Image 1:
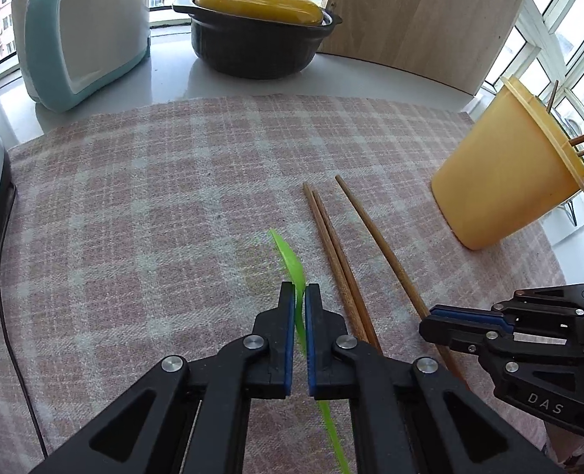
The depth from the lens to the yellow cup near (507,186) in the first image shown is 14.8 centimeters.
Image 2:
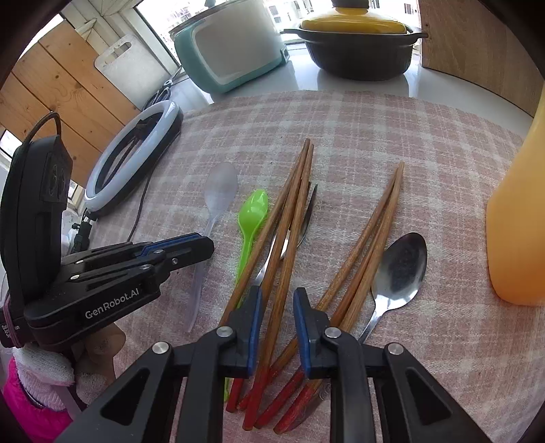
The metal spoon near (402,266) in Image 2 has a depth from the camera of 11.2 centimeters.
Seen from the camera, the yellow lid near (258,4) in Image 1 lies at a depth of 16.6 centimeters.
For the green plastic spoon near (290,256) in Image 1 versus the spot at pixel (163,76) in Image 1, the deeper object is the spot at pixel (163,76) in Image 1.
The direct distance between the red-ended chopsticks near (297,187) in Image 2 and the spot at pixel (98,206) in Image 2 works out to 30.5 centimeters.
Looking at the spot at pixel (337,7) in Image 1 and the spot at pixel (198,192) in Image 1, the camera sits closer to the spot at pixel (198,192) in Image 1.
